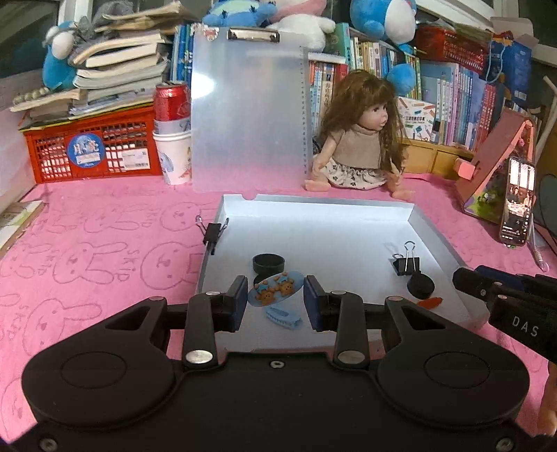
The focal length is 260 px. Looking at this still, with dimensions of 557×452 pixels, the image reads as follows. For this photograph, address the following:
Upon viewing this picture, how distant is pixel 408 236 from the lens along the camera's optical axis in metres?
0.358

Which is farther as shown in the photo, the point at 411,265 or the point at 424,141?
the point at 424,141

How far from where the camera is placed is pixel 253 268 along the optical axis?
0.276 metres

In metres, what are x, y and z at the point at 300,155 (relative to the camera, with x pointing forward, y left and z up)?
(0.479, -0.045, 0.120)

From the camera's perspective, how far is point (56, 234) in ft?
0.984

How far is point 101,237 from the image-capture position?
30.8 centimetres

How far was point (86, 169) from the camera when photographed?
18.24 inches

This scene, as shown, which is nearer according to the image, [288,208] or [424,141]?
[288,208]

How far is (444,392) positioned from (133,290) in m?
0.282

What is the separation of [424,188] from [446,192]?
0.214 feet

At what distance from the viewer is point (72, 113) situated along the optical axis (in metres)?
0.374

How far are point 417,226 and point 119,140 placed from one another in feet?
1.892

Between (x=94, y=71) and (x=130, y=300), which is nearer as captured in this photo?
(x=130, y=300)

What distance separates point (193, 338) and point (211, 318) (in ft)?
0.041

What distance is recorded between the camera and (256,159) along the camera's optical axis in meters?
0.461

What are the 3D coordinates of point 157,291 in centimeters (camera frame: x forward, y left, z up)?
(24.7, 12.6, -7.7)

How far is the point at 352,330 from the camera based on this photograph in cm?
7.3

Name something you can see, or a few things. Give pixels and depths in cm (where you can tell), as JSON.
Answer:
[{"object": "blue oval clip", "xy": [274, 289]}, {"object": "pale blue hair clip", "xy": [282, 316], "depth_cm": 22.4}, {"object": "white tray", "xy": [312, 204], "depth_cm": 37.5}, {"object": "pink cloth", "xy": [87, 251], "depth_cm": 28.1}]
